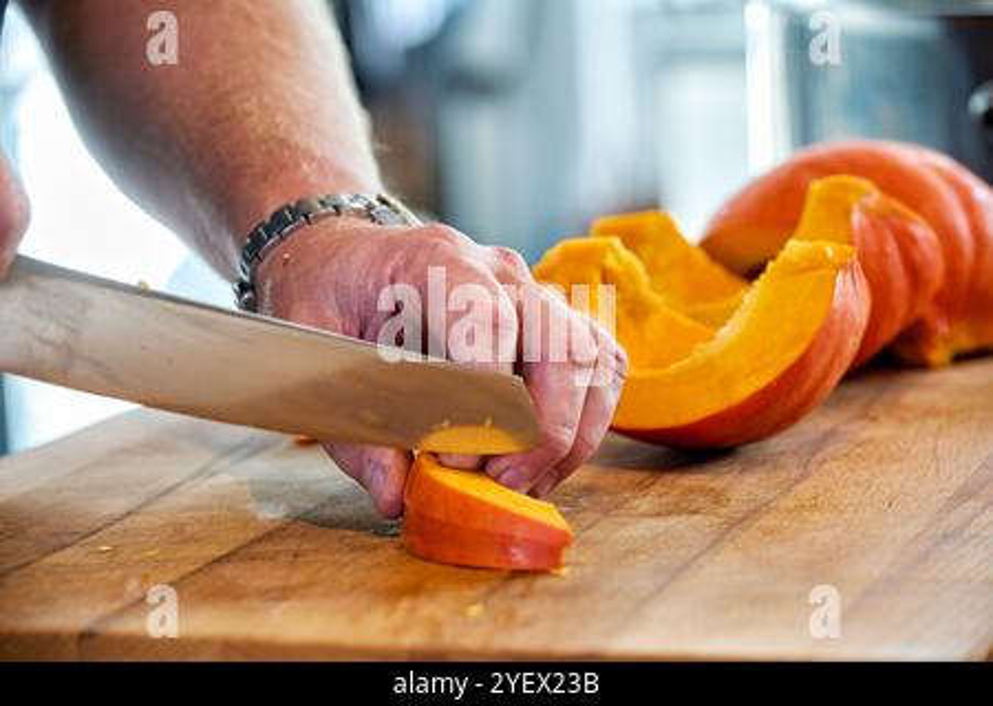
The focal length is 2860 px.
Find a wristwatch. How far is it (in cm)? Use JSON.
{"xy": [307, 217], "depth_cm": 109.3}
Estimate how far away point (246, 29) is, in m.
1.200
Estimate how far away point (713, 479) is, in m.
1.099
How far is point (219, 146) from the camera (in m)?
1.161
